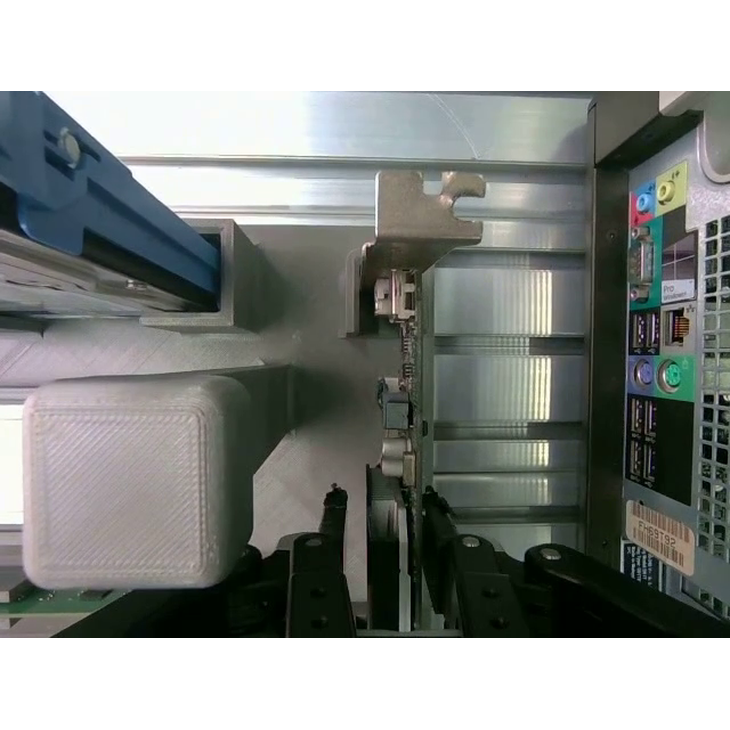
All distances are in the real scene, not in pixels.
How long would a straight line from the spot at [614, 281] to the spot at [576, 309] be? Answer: 2.2 centimeters
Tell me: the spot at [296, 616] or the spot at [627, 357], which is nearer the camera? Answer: The spot at [296, 616]
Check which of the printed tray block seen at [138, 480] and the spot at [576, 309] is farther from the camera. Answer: The spot at [576, 309]
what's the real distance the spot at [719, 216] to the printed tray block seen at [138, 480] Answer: 18.2 centimeters
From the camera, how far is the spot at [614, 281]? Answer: 19.0 centimeters
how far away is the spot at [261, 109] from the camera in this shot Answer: 20.1 centimeters
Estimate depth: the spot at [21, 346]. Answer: 19.3 centimeters
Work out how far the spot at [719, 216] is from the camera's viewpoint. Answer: 14.5 centimeters
